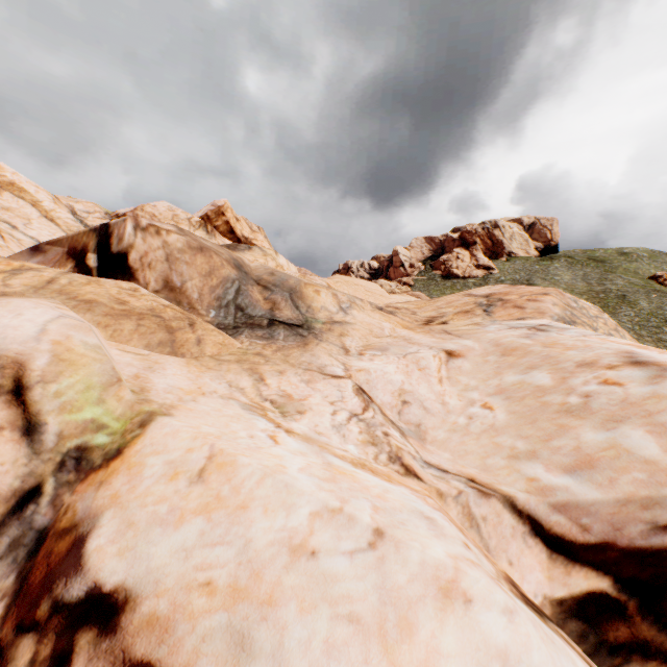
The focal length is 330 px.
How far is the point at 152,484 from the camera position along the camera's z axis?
405 cm

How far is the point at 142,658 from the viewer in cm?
271

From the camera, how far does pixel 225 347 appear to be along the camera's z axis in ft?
30.3

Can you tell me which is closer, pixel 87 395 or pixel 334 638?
pixel 334 638

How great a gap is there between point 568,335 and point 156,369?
11.3m

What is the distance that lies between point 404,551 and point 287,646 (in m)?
1.20

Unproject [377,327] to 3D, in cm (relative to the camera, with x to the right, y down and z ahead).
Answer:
(172, -22, 1292)

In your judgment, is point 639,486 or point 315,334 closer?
point 639,486

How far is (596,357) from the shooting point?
8.09 meters

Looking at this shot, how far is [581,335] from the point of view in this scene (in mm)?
9859

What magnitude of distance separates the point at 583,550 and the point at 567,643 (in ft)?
7.60

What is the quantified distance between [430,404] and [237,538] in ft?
19.9

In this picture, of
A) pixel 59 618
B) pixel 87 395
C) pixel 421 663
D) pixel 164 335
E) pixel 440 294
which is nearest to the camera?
pixel 421 663

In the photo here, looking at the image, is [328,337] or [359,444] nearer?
[359,444]

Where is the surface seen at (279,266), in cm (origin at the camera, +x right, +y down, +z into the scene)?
(-295, -369, 1833)

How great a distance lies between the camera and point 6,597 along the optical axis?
3367mm

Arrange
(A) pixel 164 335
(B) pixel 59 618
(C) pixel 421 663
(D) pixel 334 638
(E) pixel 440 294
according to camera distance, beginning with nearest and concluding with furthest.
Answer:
(C) pixel 421 663, (D) pixel 334 638, (B) pixel 59 618, (A) pixel 164 335, (E) pixel 440 294

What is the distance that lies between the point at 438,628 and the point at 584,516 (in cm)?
414

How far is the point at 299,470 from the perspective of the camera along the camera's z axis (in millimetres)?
4305

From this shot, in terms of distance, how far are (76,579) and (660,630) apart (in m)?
7.10

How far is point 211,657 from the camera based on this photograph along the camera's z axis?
8.70 ft

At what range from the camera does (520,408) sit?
297 inches

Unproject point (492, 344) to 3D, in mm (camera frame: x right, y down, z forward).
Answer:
(5011, 345, 10516)
